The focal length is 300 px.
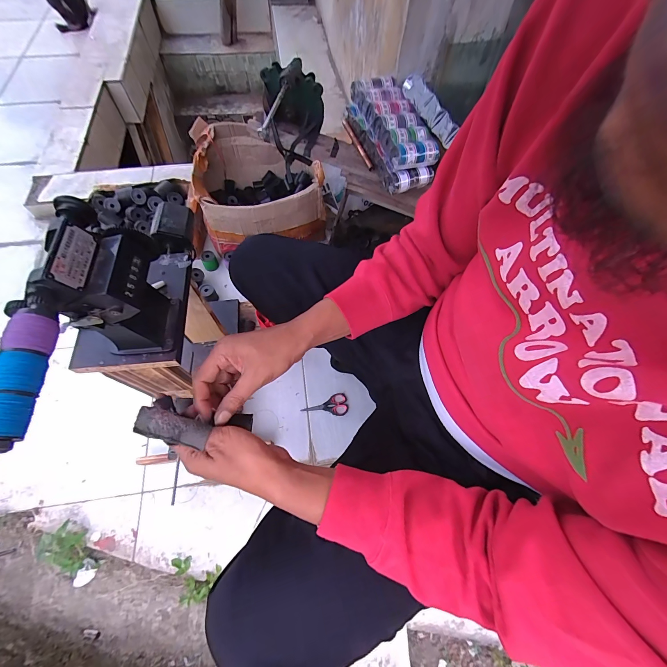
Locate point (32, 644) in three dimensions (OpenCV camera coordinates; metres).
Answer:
(-0.592, 0.611, 0.597)

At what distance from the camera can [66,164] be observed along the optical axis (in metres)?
1.106

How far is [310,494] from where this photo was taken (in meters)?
0.322

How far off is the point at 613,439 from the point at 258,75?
2714mm

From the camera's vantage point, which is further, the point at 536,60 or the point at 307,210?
the point at 307,210

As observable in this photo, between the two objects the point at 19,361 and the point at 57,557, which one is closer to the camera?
the point at 19,361

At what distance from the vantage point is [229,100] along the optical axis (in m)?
2.122

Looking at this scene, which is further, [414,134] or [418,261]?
[414,134]

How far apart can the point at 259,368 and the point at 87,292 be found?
0.191m

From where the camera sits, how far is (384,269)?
41.5 cm

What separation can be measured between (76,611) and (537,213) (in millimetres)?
1068

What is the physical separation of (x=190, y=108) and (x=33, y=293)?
8.084 ft

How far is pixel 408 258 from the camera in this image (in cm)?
42.5

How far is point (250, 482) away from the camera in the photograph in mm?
319

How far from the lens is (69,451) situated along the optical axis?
0.732 m

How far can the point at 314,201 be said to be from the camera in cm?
87.4

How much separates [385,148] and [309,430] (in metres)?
0.681

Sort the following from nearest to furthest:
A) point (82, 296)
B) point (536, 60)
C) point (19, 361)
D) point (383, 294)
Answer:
point (536, 60), point (19, 361), point (82, 296), point (383, 294)

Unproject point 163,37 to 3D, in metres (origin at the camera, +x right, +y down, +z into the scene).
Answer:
(-1.070, -1.860, 1.912)

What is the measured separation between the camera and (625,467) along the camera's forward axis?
18.3 cm

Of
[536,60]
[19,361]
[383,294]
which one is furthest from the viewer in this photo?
[383,294]

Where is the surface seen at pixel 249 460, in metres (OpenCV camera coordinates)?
(-0.089, 0.135, 0.323)

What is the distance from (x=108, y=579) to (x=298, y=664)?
24.62 inches
